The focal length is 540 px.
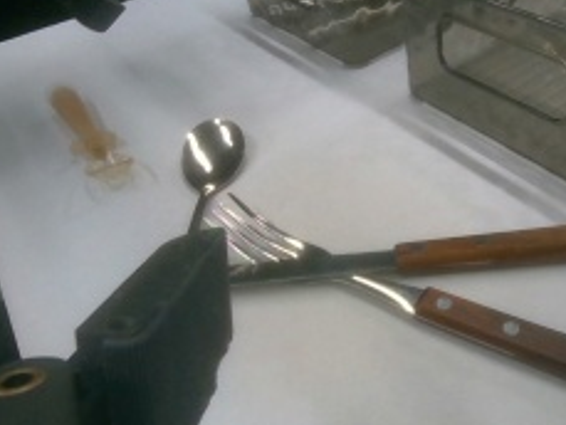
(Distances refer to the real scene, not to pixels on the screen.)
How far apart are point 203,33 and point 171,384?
41.5 centimetres

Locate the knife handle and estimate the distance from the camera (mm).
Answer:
[507,245], 212 mm

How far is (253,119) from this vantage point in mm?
342

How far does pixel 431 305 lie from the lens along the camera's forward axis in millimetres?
201

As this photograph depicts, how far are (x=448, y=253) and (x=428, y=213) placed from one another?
3.8 cm

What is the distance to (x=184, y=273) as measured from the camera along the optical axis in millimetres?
85

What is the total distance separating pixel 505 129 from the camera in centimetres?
26.3

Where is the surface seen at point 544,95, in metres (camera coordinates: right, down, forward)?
(0.127, -0.057, 0.246)

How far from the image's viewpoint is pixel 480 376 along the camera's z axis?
0.18m

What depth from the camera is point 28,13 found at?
1.18m

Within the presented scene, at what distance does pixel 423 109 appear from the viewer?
313mm

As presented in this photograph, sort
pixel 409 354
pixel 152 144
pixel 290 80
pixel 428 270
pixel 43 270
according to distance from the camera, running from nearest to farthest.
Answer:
pixel 409 354 → pixel 428 270 → pixel 43 270 → pixel 152 144 → pixel 290 80

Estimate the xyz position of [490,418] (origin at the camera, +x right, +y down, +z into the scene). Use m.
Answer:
(0.071, 0.071, 0.173)

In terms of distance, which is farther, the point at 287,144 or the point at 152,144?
the point at 152,144

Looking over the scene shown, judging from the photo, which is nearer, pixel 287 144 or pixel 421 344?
pixel 421 344

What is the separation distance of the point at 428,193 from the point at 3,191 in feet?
0.81

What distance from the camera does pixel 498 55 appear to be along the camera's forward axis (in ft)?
0.84

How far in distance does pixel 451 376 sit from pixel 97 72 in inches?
14.08
